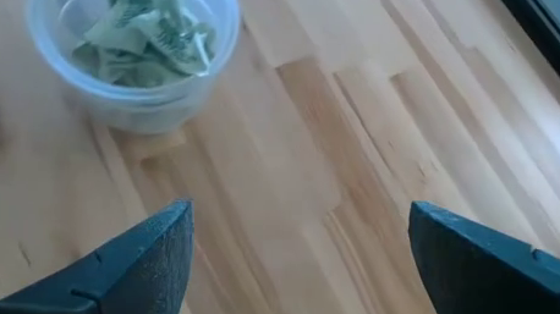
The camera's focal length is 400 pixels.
Any idea how far the surface at (445, 271) is from the surface at (50, 208)?
Answer: Roughly 23.2 centimetres.
What is the Euclidean distance between the surface at (104, 157) and the surface at (420, 209)?
Answer: Roughly 21.7 centimetres.
I'm trying to figure out if the surface at (445, 271) or the surface at (349, 83) is closer to the camera. Which?
Answer: The surface at (445, 271).
Determine the distance from the surface at (549, 310) to the surface at (349, 83).
Answer: Roughly 28.1 centimetres.
depth check: the surface at (420, 209) beyond the surface at (549, 310)?
Answer: Yes.
camera to the surface at (50, 208) distance pls
Answer: Roughly 23.9 centimetres.
Which is nearer to the camera, would you say: the surface at (306, 106) or the surface at (104, 157)?
Answer: The surface at (104, 157).
